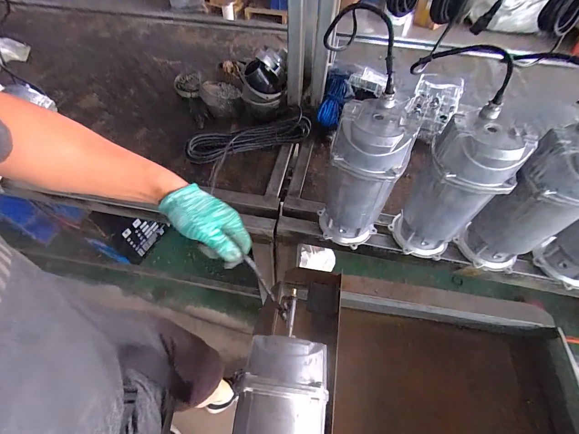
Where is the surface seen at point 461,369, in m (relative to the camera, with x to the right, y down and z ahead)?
(0.396, 0.351, 0.651)

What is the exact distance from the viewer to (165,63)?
112.4 cm

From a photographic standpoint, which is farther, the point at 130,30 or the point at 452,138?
the point at 130,30

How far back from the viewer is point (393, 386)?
70.4cm

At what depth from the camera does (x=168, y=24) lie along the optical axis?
1.351m

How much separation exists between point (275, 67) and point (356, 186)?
1.603 feet

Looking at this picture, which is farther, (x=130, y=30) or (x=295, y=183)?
(x=130, y=30)

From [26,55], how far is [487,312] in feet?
5.717

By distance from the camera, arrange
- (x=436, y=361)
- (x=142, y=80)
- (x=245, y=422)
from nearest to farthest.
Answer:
(x=245, y=422)
(x=436, y=361)
(x=142, y=80)

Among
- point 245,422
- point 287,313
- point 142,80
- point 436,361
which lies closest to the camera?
point 245,422

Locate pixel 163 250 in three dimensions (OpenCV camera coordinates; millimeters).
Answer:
(-735, 199, 1655)

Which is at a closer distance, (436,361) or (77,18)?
(436,361)

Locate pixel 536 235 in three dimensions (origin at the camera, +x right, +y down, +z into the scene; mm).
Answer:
(448, 33, 512)

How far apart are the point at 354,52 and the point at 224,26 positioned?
2.004 feet

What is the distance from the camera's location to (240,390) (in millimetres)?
384

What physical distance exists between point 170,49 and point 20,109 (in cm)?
126.9

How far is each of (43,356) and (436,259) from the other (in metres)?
0.660

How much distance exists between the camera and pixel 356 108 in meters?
0.449

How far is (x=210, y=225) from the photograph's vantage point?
37.6 cm

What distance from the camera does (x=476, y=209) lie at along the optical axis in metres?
0.493

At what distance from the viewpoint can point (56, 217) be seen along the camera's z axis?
1.103 meters

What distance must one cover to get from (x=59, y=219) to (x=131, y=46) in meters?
0.837

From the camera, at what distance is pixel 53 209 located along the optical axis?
1.044 m
